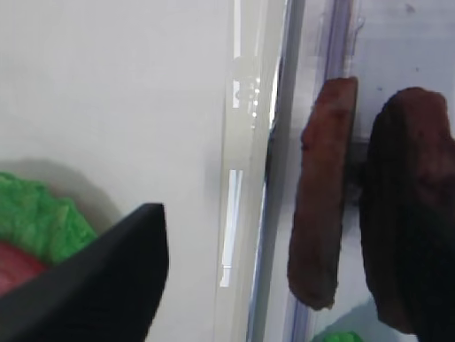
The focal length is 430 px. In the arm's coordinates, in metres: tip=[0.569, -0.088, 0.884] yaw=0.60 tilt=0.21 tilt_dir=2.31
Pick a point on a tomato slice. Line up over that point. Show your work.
Tomato slice: pixel (19, 267)
Where the gripper would land: (285, 158)
Offset right in the picture ≈ -0.118 m
Offset up in the picture ≈ -0.044 m
Picture right, in the arm's axes = (cos(yaw), sin(yaw)) = (cos(0.60), sin(0.60)) = (0.825, 0.565)
Picture up, in the arm's axes = (-sin(yaw), cos(yaw)) = (-0.565, 0.825)
Move = offset right × picture right + offset up × picture up = -0.118 × (0.825, 0.565) + (-0.044) × (-0.565, 0.825) = (-0.072, -0.103) m
New position = tip + move = (0.569, -0.088) + (-0.072, -0.103) = (0.497, -0.191) m
Distance to move = √((-0.072)² + (-0.103)²) = 0.126 m
Lined up before the move (within 0.02 m)? 0.126 ≥ 0.02, so no
